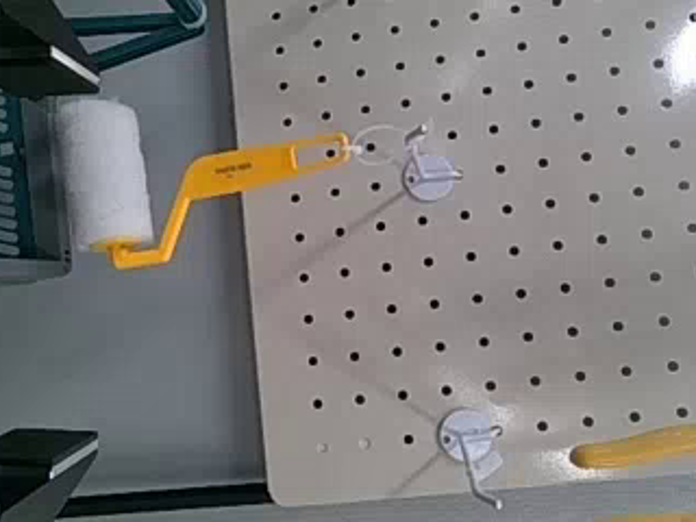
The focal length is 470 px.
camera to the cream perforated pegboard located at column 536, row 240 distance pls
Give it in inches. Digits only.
12.8
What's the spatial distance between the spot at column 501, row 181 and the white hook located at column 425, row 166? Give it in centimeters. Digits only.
5.3
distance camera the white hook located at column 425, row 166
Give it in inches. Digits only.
13.1
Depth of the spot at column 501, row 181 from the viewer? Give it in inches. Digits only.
13.0
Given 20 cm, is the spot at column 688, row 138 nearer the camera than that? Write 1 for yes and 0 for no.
0
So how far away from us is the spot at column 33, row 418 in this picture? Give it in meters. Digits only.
0.367
